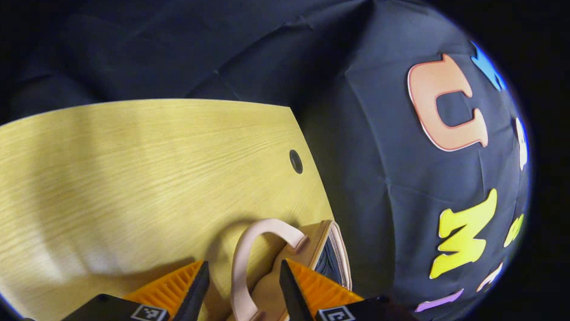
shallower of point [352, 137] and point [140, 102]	Point [140, 102].
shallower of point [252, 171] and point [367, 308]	Point [367, 308].
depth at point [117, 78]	30.9 cm.
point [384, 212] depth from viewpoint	45.4 cm.
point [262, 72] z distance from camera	47.3 cm.
